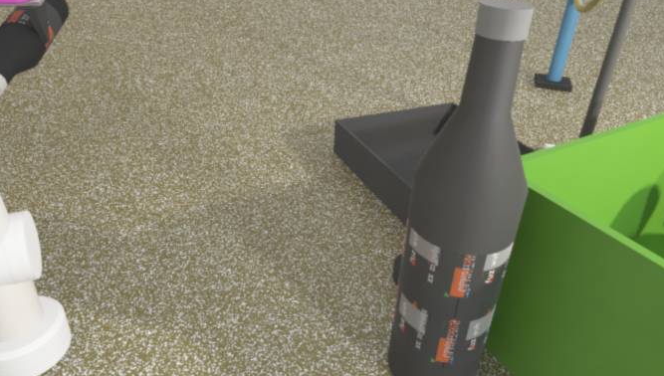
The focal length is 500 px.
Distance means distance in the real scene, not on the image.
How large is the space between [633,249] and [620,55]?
4.022 ft

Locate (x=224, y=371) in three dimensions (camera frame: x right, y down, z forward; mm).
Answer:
(-89, 152, 420)

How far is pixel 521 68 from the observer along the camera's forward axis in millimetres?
1168

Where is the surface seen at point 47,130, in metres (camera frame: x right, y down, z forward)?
(-0.443, -0.090, 0.780)

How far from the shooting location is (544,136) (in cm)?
84.2

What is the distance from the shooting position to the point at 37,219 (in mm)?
586

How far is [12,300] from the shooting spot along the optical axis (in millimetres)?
380

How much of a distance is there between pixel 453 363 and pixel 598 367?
99 millimetres

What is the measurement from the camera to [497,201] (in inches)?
12.03

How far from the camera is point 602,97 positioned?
66.7 centimetres

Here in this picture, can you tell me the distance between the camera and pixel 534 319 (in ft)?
1.28

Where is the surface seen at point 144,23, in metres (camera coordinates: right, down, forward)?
(-0.512, -0.452, 1.357)

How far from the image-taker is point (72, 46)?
45.36 inches

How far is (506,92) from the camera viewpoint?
0.29 metres
